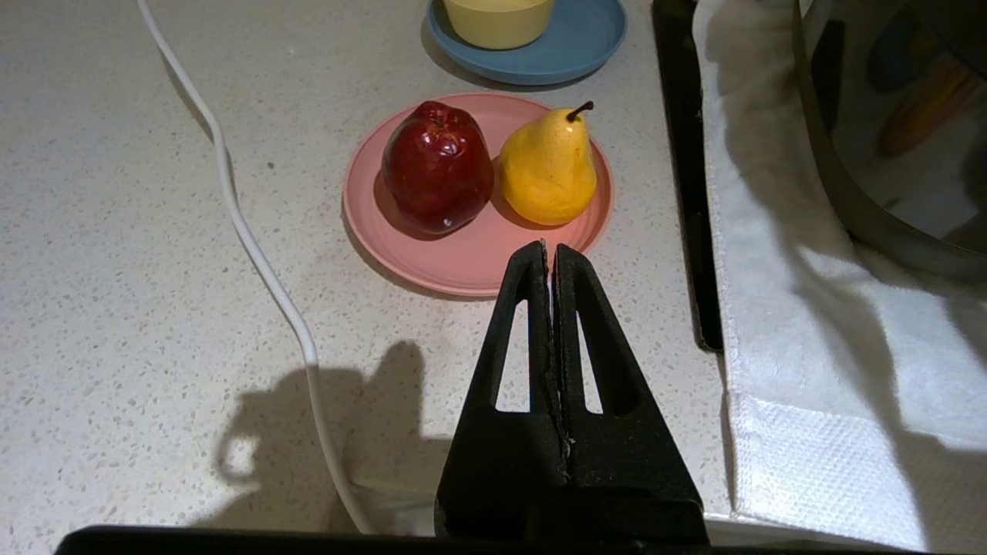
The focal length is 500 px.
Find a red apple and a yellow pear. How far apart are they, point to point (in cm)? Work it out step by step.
Red apple: pixel (438, 165), depth ≈ 31.1 cm
Yellow pear: pixel (548, 165), depth ≈ 33.1 cm
Difference in the image plane ≈ 7.0 cm
Depth difference = 33.1 - 31.1 = 2.0 cm
Distance = sqrt(difference in the image plane^2 + depth difference^2) = sqrt(7.0^2 + 2.0^2) = 7.3 cm
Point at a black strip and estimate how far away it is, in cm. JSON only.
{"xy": [682, 153], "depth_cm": 43.7}
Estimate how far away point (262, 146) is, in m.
0.419
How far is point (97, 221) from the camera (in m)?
0.372
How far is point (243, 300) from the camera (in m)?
0.342
